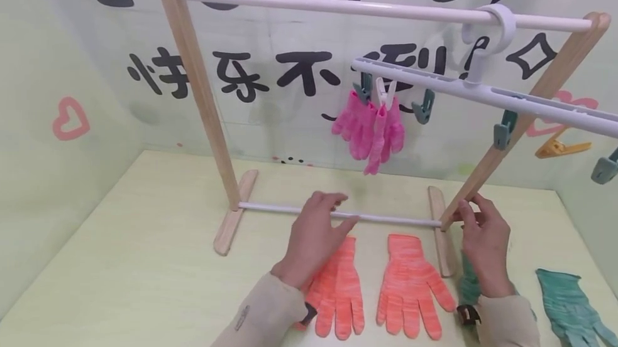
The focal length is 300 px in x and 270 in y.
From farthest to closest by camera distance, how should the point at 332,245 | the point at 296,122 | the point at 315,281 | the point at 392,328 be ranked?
the point at 296,122 → the point at 315,281 → the point at 392,328 → the point at 332,245

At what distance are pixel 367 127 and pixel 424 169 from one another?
27.0 centimetres

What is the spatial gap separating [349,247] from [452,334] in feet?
0.720

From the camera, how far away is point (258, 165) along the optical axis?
0.742 meters

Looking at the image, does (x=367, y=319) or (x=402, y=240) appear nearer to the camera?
(x=367, y=319)

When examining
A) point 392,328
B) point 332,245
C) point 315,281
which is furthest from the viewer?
point 315,281

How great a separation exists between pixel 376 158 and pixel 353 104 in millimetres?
115

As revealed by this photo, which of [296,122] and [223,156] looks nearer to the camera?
[223,156]

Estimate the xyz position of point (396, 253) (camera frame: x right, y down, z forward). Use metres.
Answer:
(0.167, 0.168, 0.572)

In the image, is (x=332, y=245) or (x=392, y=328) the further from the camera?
(x=392, y=328)

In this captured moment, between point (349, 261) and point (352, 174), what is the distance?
0.808ft

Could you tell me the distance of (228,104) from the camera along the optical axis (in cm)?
59.2

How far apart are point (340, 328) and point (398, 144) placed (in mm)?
347

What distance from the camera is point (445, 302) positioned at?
1.672ft

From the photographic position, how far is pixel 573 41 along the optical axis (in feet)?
0.926

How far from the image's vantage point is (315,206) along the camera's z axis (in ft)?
1.585

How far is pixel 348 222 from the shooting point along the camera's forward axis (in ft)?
1.587

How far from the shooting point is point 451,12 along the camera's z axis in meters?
0.281

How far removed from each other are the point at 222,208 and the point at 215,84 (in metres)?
0.274

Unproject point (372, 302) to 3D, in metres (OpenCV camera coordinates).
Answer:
(0.107, 0.239, 0.518)

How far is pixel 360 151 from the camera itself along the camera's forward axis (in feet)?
1.859

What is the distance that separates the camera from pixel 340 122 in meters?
0.586

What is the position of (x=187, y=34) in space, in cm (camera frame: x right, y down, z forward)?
(-13.7, -17.5, 34.0)
